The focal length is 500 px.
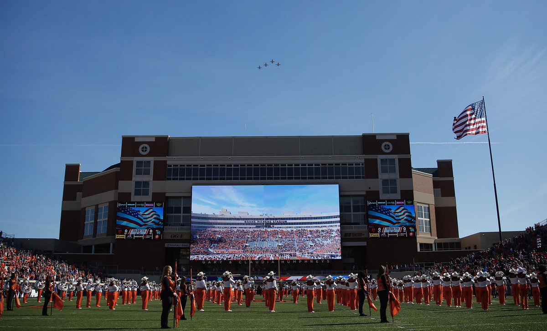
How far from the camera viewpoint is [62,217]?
73.2 m

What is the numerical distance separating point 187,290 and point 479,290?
1240 cm

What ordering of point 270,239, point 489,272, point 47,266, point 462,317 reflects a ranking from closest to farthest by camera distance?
point 462,317 → point 489,272 → point 47,266 → point 270,239

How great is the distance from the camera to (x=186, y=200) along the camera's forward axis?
6328cm

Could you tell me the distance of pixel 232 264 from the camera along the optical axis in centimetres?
6275

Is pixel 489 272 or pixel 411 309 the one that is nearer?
pixel 411 309

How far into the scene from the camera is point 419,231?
65.5 metres

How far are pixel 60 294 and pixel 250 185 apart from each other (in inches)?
1166

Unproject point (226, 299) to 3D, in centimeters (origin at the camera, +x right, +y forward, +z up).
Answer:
(-226, 2381, -643)

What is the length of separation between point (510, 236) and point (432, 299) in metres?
36.4

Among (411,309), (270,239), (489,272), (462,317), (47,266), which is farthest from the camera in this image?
(270,239)

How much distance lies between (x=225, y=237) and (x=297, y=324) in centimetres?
4467

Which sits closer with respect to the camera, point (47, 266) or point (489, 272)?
point (489, 272)

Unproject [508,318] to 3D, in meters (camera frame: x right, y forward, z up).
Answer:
(7.34, 15.50, -4.80)

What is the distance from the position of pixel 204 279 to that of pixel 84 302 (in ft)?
51.7

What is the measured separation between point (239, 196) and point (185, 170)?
823 centimetres

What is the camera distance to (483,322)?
1480 centimetres

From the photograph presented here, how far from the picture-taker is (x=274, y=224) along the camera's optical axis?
198 ft

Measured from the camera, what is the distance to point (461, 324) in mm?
14195

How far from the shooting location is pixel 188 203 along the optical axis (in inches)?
2485

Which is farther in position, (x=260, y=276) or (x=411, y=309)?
(x=260, y=276)

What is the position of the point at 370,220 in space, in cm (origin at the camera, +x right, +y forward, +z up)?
(1200, 6116, -674)

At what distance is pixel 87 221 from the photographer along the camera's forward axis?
68.2 m
